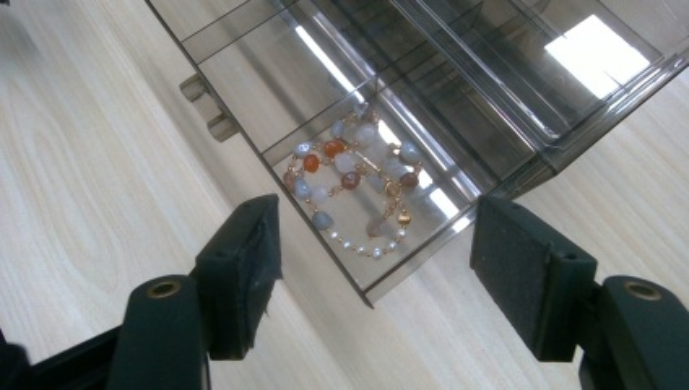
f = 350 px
Distance of the point at 372,122 from camera < 40 cm?
yes

Give the depth of the point at 182,207 relative to the camera. Tell me briefly.
23.0 cm from the camera.

Where along the depth axis is the pulled-out drawer seen at 246,98, counting from the camera? Answer in a sentence.
It's roughly 24.7 cm from the lens.

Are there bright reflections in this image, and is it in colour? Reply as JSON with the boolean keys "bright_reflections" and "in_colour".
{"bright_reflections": true, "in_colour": true}

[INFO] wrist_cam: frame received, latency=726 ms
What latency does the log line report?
726 ms

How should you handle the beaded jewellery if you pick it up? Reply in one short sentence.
Grip it gently and lift it slowly so the thin links don't snag or break.

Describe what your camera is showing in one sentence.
Dark gripper fingers are positioned near an open, clear plastic drawer holding beaded jewellery, on a light wood-grain surface.

Need depth of the point at 116,25 from the camera. Answer in a sentence.
That's 26.8 cm.

